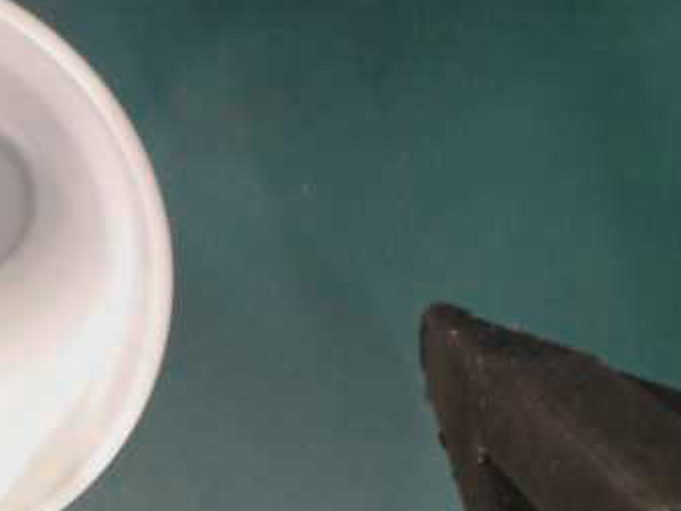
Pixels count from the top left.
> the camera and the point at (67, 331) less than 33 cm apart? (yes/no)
yes
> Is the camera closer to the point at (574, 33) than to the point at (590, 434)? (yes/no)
no
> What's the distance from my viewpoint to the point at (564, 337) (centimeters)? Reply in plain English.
Depth: 25.6 cm.
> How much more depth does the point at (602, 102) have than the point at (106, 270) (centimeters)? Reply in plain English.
The gap is 4.8 cm.
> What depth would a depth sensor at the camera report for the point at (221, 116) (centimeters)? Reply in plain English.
Roughly 24.1 cm from the viewpoint.
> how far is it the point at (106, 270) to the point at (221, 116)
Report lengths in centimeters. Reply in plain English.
That's roughly 5.0 cm.
